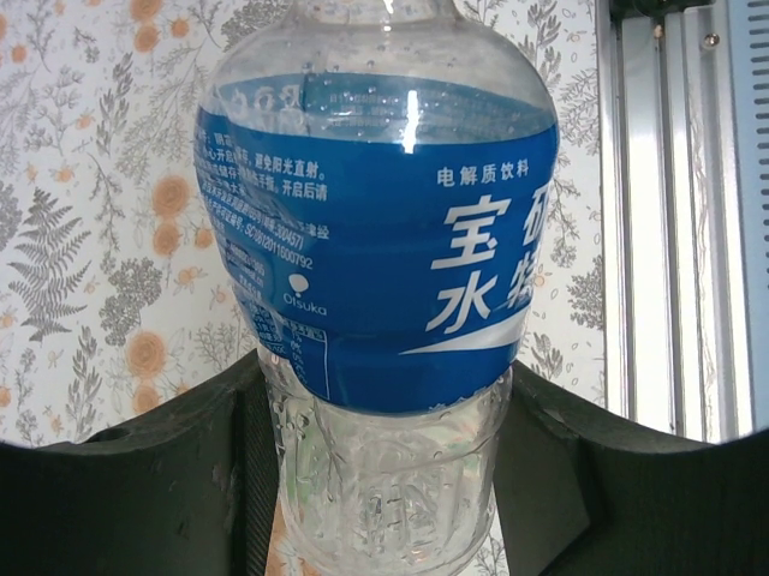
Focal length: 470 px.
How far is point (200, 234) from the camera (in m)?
0.423
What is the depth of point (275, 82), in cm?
6.9
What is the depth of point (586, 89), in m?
0.361
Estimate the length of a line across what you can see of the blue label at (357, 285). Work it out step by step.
Physical size: about 5.3 cm
Edges: (341, 404), (385, 77)
Size in the image = sqrt((385 - 341)^2 + (404 - 77)^2) = 330 px
